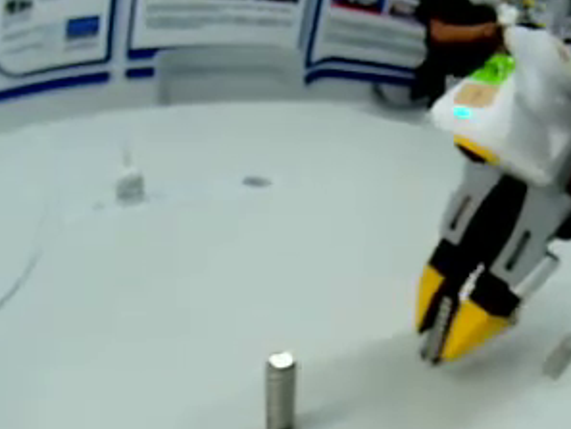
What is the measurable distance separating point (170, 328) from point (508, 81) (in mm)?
266

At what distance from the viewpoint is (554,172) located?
0.560 ft

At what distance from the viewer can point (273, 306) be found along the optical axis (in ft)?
1.03

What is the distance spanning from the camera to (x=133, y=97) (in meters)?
1.99

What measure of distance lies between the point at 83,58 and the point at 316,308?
2.02 meters

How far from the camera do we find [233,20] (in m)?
2.02

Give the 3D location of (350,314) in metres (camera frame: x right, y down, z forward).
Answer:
(0.050, 0.078, 0.309)

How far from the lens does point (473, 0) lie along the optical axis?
122.4cm

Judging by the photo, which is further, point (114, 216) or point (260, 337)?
point (114, 216)

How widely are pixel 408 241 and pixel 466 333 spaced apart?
0.21 m

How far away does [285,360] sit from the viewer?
0.19 m

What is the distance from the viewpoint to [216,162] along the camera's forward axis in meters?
0.61

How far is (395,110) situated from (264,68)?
1.258 ft

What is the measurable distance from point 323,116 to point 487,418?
0.87m

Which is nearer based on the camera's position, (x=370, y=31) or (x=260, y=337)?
(x=260, y=337)

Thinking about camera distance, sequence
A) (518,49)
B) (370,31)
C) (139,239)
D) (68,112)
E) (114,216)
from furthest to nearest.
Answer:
(370,31) > (68,112) > (114,216) > (139,239) > (518,49)

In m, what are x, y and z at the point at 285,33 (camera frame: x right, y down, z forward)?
(-0.054, -1.014, 2.156)

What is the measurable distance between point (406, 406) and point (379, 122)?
0.89 metres

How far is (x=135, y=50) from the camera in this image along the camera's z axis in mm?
1879

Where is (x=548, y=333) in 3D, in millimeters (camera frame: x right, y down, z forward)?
(228, 101, 291)

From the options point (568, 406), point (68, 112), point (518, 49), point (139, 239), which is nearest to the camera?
point (518, 49)

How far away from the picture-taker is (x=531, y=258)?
0.639 feet

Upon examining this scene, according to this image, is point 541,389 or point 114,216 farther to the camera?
point 114,216
